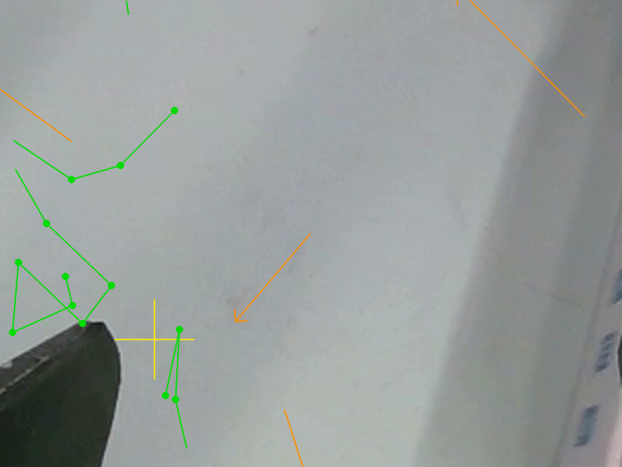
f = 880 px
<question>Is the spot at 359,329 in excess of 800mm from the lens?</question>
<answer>nope</answer>
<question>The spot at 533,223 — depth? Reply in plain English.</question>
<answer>The picture puts the spot at 533,223 at a depth of 380mm.</answer>
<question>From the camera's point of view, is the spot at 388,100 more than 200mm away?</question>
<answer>yep</answer>
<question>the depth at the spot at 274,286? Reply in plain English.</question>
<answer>Measured from the camera, the spot at 274,286 is 366mm away.</answer>
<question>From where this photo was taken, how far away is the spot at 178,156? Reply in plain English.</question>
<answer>The estimated depth of the spot at 178,156 from the camera is 380mm.</answer>
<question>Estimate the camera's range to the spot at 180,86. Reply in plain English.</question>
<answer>The spot at 180,86 has a depth from the camera of 388mm.</answer>
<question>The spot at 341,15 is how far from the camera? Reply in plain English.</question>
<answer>From the viewpoint of this photo, the spot at 341,15 is 402mm away.</answer>
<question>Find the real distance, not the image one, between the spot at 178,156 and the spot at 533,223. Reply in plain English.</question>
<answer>A straight line from the spot at 178,156 to the spot at 533,223 would be 156mm long.</answer>
